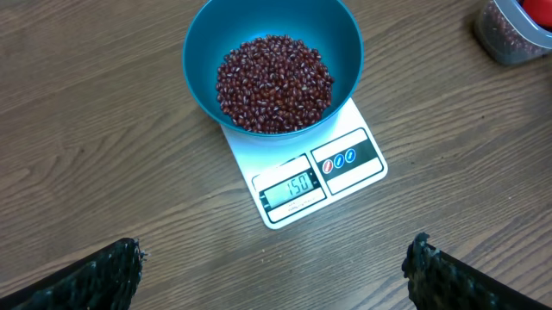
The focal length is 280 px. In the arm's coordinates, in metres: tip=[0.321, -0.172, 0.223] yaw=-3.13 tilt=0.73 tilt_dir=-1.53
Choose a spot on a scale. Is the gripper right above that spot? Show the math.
Scale: pixel (305, 169)
Going straight down, the gripper lands at: (280, 240)
Offset right in the picture ≈ 0.028 m
Offset up in the picture ≈ 0.077 m
Picture right, in the arm's axes = (cos(yaw), sin(yaw)) = (cos(-3.13), sin(-3.13)) = (-1.000, -0.012)
Picture up, in the arm's axes = (-sin(yaw), cos(yaw)) = (0.012, -1.000)
Move = offset right × picture right + offset up × picture up = 0.028 × (-1.000, -0.012) + 0.077 × (0.012, -1.000) = (-0.027, -0.077) m
Goal = tip + move = (0.321, -0.172) + (-0.027, -0.077) = (0.294, -0.249) m
Length of the move = √((-0.027)² + (-0.077)²) = 0.082 m
Lined up (within 0.02 m)? 0.082 ≥ 0.02, so no
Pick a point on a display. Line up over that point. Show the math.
Display: pixel (296, 186)
Going straight down, the gripper lands at: (280, 240)
Offset right in the picture ≈ 0.017 m
Offset up in the picture ≈ 0.058 m
Picture right, in the arm's axes = (cos(yaw), sin(yaw)) = (cos(-3.13), sin(-3.13)) = (-1.000, -0.012)
Picture up, in the arm's axes = (-sin(yaw), cos(yaw)) = (0.012, -1.000)
Move = offset right × picture right + offset up × picture up = 0.017 × (-1.000, -0.012) + 0.058 × (0.012, -1.000) = (-0.016, -0.058) m
Goal = tip + move = (0.321, -0.172) + (-0.016, -0.058) = (0.305, -0.230) m
Length of the move = √((-0.016)² + (-0.058)²) = 0.060 m
Lined up before moving (within 0.02 m)? 0.060 ≥ 0.02, so no
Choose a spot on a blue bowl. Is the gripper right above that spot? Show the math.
Blue bowl: pixel (230, 21)
Going straight down, the gripper lands at: (280, 240)
Offset right in the picture ≈ -0.055 m
Offset up in the picture ≈ 0.229 m
Picture right, in the arm's axes = (cos(yaw), sin(yaw)) = (cos(-3.13), sin(-3.13)) = (-1.000, -0.012)
Picture up, in the arm's axes = (-sin(yaw), cos(yaw)) = (0.012, -1.000)
Move = offset right × picture right + offset up × picture up = -0.055 × (-1.000, -0.012) + 0.229 × (0.012, -1.000) = (0.058, -0.228) m
Goal = tip + move = (0.321, -0.172) + (0.058, -0.228) = (0.379, -0.400) m
Length of the move = √(0.058² + (-0.228)²) = 0.235 m
Lined up (within 0.02 m)? 0.235 ≥ 0.02, so no
